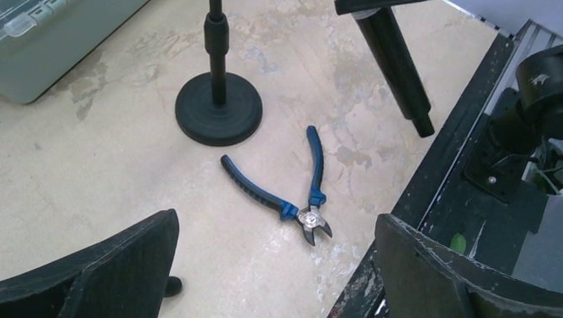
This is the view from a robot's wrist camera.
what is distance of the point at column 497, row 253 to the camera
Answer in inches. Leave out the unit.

16.5

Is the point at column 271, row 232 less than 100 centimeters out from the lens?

Yep.

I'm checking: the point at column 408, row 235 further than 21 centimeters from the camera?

Nope.

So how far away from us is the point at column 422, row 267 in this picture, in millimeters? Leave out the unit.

95

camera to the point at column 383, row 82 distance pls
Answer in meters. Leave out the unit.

0.536

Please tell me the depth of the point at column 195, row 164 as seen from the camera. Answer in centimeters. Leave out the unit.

43.6

